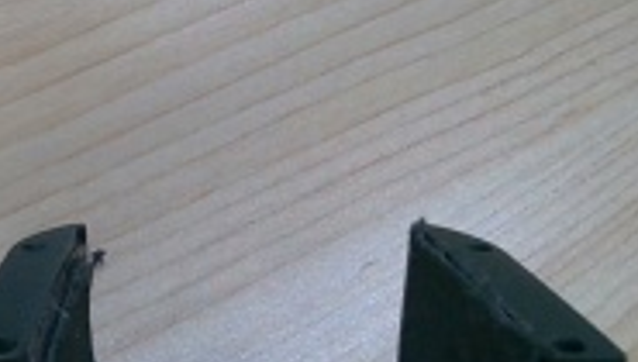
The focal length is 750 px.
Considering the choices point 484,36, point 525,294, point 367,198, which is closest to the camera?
point 525,294

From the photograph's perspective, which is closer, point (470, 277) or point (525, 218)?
point (470, 277)

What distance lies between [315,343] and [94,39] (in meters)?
0.087

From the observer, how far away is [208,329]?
135mm

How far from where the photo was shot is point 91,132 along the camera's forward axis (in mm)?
155

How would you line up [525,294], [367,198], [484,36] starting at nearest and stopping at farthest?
[525,294] → [367,198] → [484,36]

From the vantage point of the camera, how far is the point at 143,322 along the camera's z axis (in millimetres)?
133

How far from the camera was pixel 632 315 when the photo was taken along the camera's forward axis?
153 mm

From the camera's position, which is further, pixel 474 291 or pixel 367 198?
pixel 367 198

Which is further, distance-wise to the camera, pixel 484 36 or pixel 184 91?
pixel 484 36

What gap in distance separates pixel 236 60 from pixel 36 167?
0.172 feet

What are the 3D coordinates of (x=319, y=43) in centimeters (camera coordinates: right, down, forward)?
(-0.1, -3.2, 18.0)

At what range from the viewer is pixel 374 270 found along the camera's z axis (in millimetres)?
148

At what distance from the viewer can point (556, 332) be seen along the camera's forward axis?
0.073m

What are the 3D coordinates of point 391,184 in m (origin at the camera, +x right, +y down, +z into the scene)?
(0.014, 0.001, 0.161)

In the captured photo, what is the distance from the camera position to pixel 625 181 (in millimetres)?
172

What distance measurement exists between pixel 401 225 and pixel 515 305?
78 millimetres

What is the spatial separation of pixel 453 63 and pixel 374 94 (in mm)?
22

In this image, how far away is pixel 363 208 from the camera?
156mm

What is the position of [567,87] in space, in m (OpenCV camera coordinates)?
(0.054, -0.020, 0.185)

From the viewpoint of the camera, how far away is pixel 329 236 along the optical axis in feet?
0.495

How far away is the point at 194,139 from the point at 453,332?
8.8 centimetres

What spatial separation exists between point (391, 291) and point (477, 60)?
0.066 m
